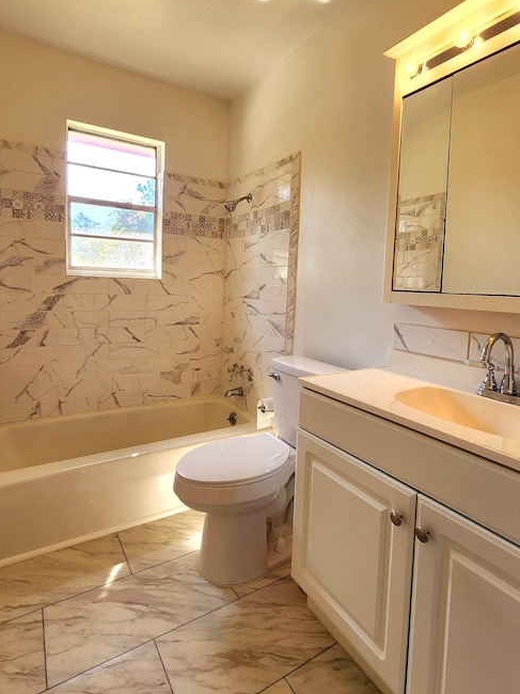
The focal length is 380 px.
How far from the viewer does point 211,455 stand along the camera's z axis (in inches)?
66.8

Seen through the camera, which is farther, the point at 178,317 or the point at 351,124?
the point at 178,317

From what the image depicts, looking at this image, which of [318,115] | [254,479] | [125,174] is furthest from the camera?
[125,174]

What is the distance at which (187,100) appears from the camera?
8.13 feet

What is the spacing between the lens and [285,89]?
6.77ft

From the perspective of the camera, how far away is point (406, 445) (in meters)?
0.98

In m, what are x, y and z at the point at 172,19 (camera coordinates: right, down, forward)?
(-0.45, -1.69, 1.77)

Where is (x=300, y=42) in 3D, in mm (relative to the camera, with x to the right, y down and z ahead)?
(223, -1678, 1891)

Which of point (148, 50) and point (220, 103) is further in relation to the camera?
point (220, 103)

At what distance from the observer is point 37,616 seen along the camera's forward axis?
150cm

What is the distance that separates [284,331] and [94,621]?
1499 mm

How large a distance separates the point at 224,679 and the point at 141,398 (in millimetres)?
1685

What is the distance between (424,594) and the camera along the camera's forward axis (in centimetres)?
97

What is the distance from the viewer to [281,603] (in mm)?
1577

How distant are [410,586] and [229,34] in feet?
8.16

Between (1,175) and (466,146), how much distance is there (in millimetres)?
2323

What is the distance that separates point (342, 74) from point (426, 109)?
0.60m

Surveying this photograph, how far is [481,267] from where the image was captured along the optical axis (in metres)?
1.24

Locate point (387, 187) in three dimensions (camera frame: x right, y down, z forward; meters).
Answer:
(0.54, -0.69, 1.54)

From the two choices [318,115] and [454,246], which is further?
[318,115]

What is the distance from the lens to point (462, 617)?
2.90 feet

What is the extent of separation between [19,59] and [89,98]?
377 mm

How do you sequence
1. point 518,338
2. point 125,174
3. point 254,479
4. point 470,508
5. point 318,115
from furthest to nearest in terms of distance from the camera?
point 125,174 > point 318,115 > point 254,479 > point 518,338 > point 470,508
